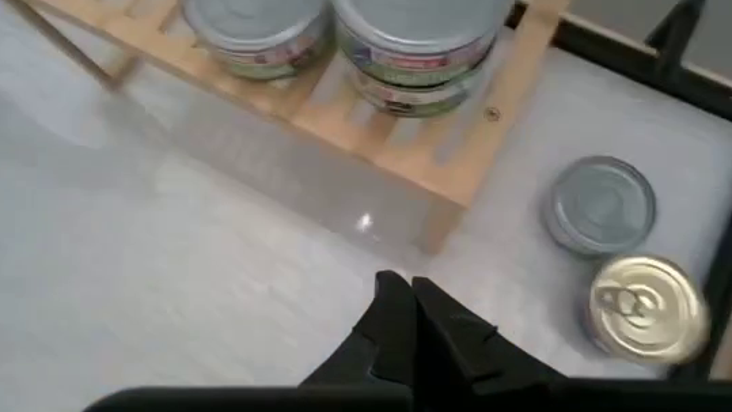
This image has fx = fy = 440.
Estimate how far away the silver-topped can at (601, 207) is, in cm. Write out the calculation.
Actual size: about 9.7 cm
Edges: (562, 247), (638, 171)
Apparent size = sqrt((638 - 562)^2 + (247 - 171)^2) = 107 px
Depth = focal length * actual size / apparent size = 440 * 9.7 / 107 = 39.9 cm
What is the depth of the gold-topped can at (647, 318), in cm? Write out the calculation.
Actual size: about 8.3 cm
Edges: (643, 362), (654, 257)
Apparent size = sqrt((654 - 643)^2 + (362 - 257)^2) = 106 px
Depth = focal length * actual size / apparent size = 440 * 8.3 / 106 = 34.5 cm
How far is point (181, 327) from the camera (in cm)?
39.0
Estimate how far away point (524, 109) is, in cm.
43.4
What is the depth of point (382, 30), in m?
0.19
